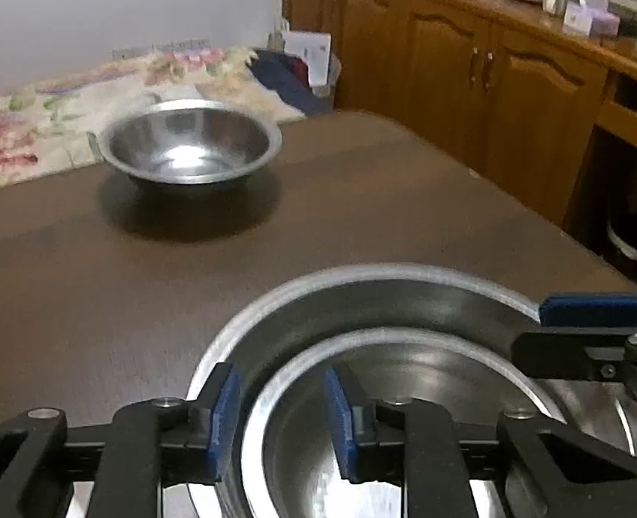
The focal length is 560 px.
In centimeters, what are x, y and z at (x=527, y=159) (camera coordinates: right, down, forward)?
(58.3, -27.2, 146.3)

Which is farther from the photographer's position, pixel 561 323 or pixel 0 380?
pixel 0 380

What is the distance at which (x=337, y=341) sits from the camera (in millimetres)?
236

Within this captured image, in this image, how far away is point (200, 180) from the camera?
35.2 cm

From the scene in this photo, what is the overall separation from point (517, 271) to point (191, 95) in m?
1.095

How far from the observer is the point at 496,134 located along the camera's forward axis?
5.046 feet

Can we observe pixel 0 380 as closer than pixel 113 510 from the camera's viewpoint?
No

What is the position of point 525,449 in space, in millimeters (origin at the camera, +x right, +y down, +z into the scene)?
(35, 32, 85)

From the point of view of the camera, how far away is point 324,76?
2110mm

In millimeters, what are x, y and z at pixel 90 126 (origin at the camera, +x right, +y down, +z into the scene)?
(-494, -287, 1123)

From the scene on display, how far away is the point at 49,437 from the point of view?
85mm

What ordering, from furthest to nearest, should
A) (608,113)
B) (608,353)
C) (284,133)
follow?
(608,113) > (284,133) > (608,353)

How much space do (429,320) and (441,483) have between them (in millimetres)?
169

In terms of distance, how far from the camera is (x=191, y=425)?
107mm

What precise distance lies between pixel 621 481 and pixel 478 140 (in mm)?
1636

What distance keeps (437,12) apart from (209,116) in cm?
138.4

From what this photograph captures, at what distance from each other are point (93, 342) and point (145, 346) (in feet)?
0.096

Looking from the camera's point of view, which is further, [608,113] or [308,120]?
[608,113]

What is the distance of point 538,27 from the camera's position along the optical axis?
129.7 cm

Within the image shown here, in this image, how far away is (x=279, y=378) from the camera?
22.2 cm

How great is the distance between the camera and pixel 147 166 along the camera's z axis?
0.417 metres

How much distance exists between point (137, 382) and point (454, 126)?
1.574 m

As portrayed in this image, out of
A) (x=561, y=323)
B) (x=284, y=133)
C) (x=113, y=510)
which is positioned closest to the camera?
(x=113, y=510)
